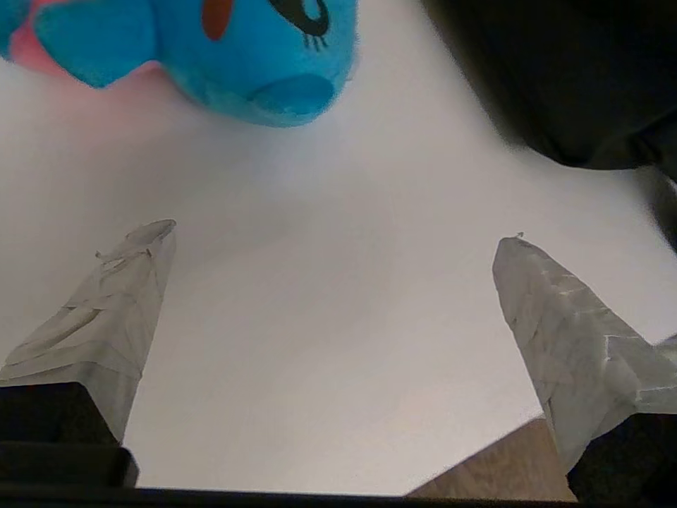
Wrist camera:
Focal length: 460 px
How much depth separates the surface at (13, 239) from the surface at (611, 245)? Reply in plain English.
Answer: The depth gap between the surface at (13, 239) and the farther surface at (611, 245) is 5.0 inches.
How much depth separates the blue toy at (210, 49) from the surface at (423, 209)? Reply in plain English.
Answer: The depth gap between the blue toy at (210, 49) and the farther surface at (423, 209) is 3.8 inches.
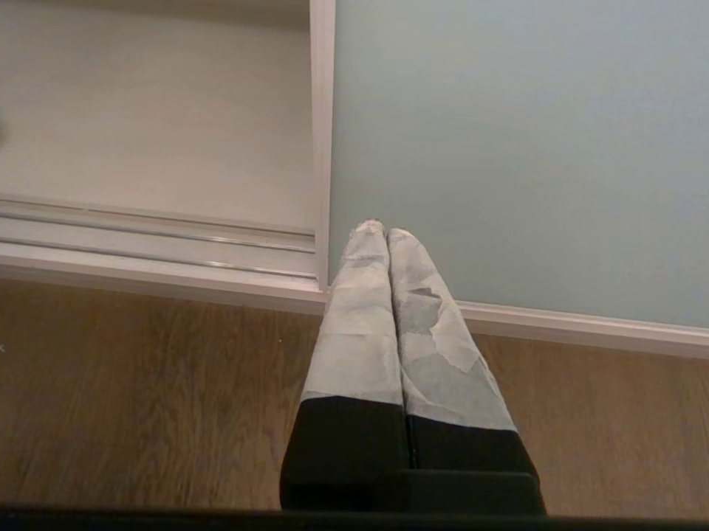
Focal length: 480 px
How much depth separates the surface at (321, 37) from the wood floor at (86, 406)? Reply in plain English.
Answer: The depth gap between the surface at (321, 37) and the farther wood floor at (86, 406) is 14.2 inches.
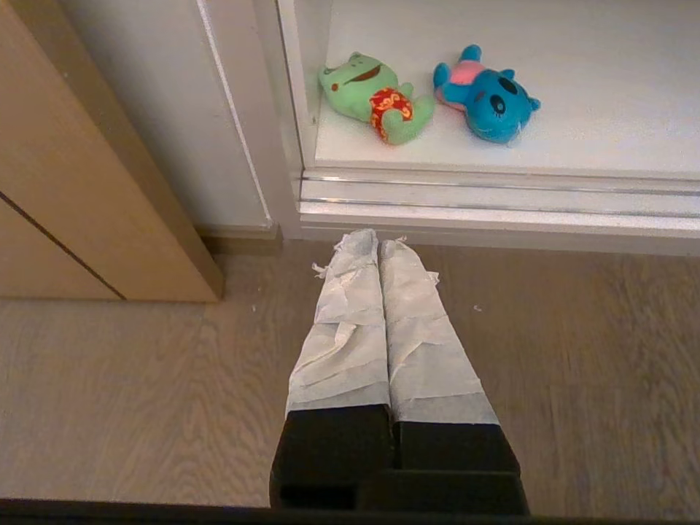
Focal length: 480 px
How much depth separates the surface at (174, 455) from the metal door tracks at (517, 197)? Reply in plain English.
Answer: The depth gap between the surface at (174, 455) and the farther metal door tracks at (517, 197) is 4.1 inches.
